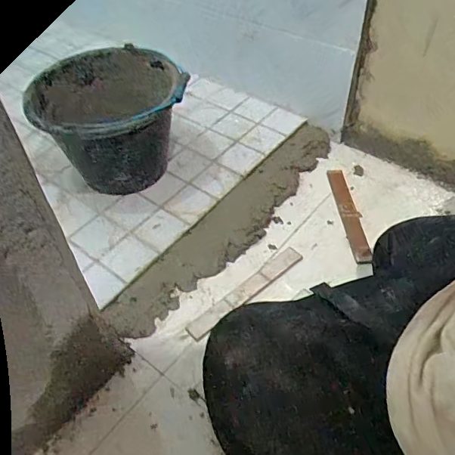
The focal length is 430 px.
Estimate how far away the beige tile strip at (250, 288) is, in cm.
74.7
